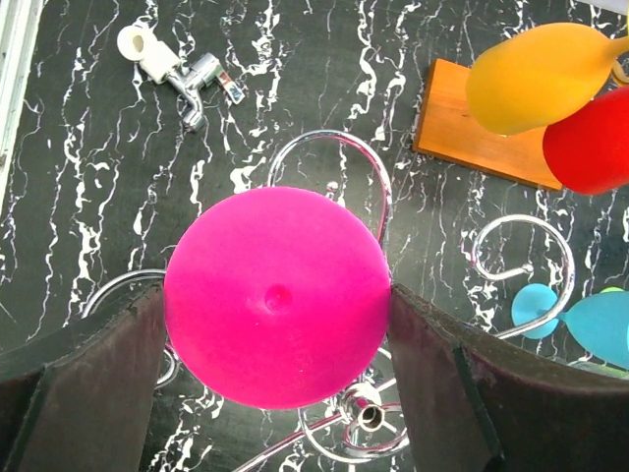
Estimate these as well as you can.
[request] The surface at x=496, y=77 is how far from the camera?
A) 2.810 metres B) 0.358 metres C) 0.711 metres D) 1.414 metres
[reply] B)
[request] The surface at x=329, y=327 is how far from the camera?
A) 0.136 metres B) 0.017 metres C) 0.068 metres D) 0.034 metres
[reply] A)
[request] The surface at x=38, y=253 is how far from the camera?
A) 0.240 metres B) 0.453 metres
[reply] B)
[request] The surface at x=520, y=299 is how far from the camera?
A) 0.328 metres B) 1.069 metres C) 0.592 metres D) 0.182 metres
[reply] C)
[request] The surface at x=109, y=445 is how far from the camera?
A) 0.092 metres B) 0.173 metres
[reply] A)
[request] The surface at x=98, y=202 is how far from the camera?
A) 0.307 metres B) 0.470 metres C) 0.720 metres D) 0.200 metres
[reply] B)
